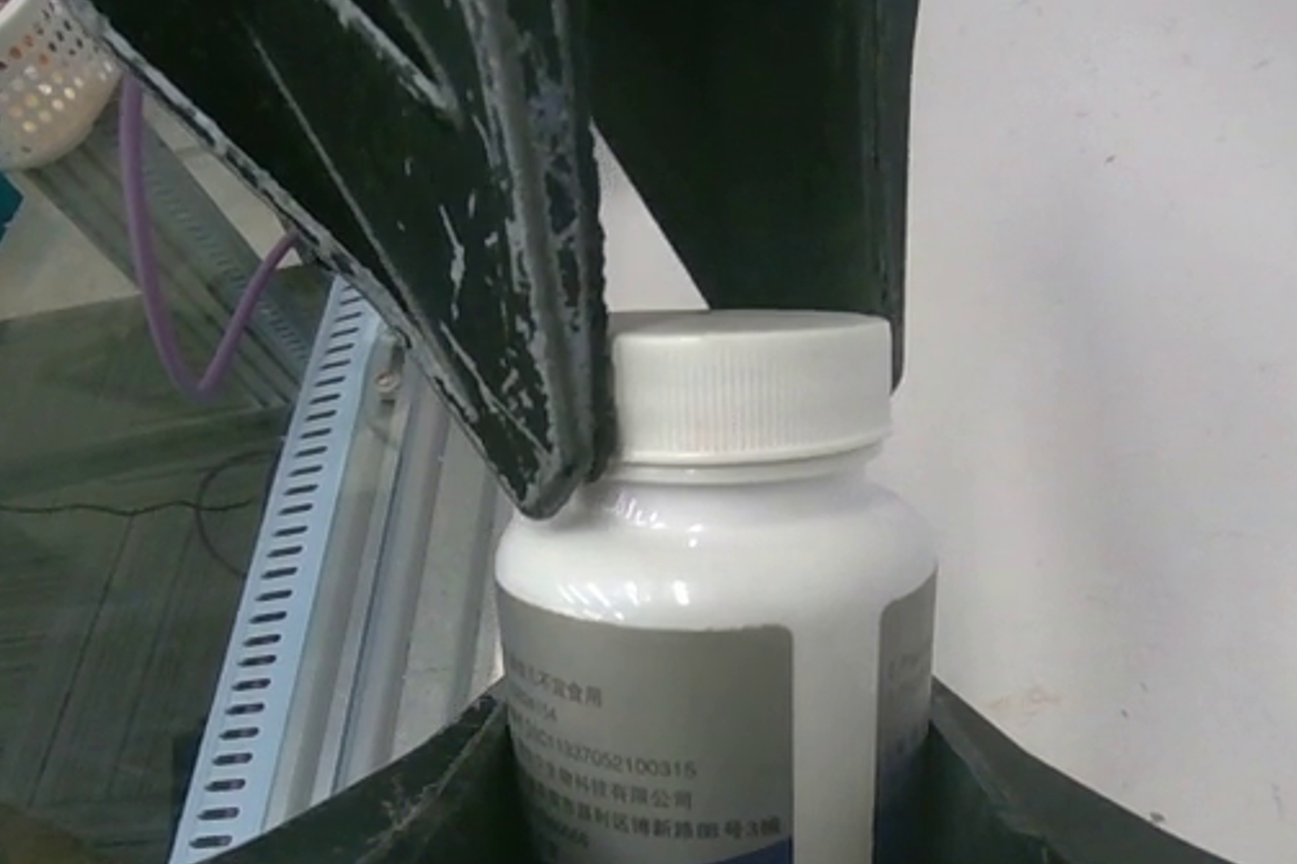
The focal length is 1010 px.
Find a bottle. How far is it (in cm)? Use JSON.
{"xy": [718, 620], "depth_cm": 9.5}
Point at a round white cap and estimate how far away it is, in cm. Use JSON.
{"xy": [718, 388], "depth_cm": 9.4}
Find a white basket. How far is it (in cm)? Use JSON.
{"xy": [6, 99], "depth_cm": 62.5}
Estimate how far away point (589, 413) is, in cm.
9.3
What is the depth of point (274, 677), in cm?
41.5
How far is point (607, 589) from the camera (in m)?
0.10
